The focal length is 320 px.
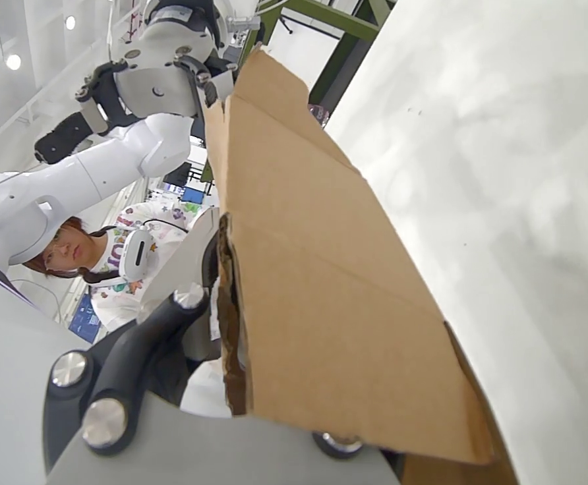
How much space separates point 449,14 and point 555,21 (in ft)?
0.418

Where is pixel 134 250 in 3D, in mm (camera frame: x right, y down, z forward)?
(-454, 24, 837)

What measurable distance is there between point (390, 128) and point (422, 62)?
0.248ft

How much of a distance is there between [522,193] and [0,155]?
590.6 cm

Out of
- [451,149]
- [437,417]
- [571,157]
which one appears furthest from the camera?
[451,149]

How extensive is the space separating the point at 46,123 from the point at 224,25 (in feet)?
20.258

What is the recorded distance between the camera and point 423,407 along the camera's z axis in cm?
8.1

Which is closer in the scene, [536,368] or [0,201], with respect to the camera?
[536,368]

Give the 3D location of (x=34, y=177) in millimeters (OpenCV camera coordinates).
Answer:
(-388, -94, 399)

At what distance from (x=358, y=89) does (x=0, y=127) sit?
5.637 metres

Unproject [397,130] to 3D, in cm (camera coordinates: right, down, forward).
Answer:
(11.6, -12.8, 36.3)

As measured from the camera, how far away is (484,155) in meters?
0.253

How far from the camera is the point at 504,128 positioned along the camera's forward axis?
0.239 m

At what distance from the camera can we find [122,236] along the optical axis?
2.937 ft

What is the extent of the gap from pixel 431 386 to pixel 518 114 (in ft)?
0.741

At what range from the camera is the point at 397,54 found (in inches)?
15.09

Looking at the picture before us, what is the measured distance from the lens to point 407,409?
0.078m

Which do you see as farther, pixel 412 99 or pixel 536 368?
pixel 412 99

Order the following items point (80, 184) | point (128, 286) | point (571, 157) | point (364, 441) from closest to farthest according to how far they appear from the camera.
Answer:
point (364, 441)
point (571, 157)
point (80, 184)
point (128, 286)

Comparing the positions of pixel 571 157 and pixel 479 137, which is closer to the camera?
pixel 571 157

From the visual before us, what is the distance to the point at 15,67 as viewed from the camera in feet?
11.654

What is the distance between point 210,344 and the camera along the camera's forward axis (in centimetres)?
8.4

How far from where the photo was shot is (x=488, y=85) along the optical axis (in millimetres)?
256
